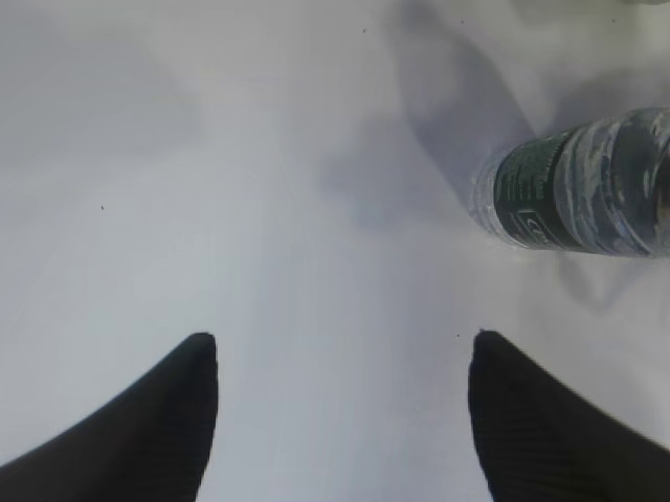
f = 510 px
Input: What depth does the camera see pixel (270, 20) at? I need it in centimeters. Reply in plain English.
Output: Depth: 26.7cm.
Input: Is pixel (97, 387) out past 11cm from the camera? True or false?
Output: True
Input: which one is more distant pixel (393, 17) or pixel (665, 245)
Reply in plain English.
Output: My answer is pixel (393, 17).
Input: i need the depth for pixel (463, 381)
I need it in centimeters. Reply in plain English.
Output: It's 28.9cm away.
